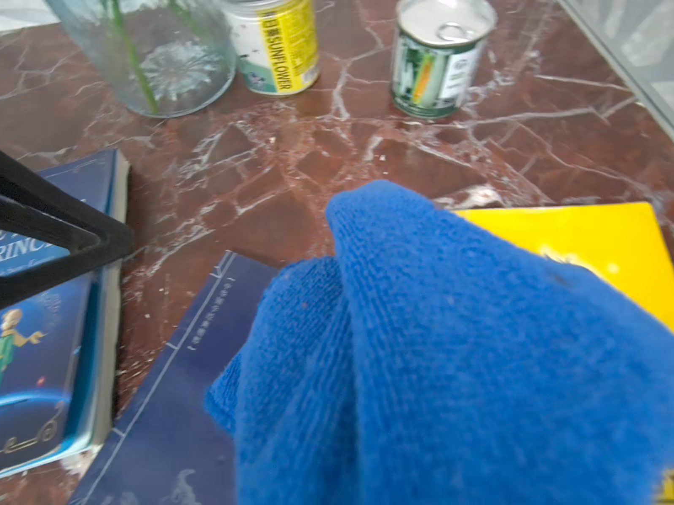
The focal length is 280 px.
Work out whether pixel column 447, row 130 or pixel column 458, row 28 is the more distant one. pixel column 447, row 130
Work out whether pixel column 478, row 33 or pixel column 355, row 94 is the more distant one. pixel column 355, row 94
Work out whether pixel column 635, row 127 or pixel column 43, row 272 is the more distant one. pixel column 635, row 127
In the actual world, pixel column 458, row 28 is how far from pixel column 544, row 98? 0.117 m
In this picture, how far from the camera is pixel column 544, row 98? 0.267 m
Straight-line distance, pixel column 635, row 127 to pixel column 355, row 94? 0.256 m
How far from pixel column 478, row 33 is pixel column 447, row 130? 0.068 m
